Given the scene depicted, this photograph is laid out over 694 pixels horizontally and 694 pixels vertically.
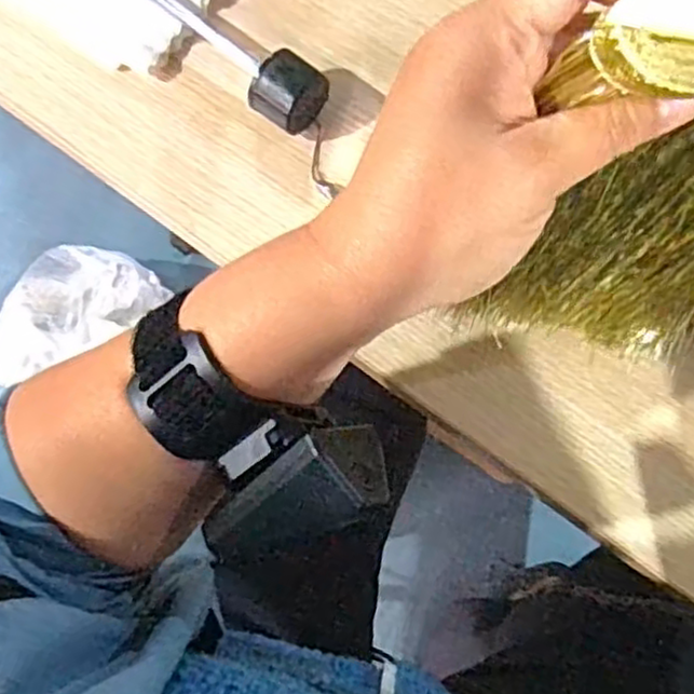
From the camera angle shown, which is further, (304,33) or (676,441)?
(304,33)

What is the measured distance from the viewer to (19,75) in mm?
468

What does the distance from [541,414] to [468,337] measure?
2.16 inches

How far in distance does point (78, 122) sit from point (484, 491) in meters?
0.786

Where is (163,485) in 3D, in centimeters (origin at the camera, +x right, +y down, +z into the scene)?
(-6.5, 4.9, 27.8)

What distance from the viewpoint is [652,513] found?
0.391 meters

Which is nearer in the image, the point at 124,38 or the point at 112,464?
the point at 112,464

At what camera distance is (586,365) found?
0.409 meters

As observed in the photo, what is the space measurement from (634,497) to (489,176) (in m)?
0.232

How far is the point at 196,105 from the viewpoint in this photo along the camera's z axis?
461mm

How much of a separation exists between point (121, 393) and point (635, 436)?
0.262 meters

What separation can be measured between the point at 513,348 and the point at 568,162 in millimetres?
188

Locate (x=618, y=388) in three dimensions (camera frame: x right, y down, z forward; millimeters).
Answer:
(142, 21, 406)

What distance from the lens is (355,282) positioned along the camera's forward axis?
0.239 metres

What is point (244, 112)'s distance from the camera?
46.0cm

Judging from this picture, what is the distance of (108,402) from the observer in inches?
10.64

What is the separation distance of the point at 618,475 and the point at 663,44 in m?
0.240

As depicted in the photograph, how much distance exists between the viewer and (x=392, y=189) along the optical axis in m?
0.234

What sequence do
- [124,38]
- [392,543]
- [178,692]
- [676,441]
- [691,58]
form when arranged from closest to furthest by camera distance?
[691,58] < [178,692] < [676,441] < [124,38] < [392,543]

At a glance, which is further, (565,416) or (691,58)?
(565,416)

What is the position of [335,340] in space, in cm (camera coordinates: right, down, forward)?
(-0.4, -0.3, 25.3)

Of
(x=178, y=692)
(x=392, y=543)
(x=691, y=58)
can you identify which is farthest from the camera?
(x=392, y=543)

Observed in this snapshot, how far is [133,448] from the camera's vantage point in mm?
269
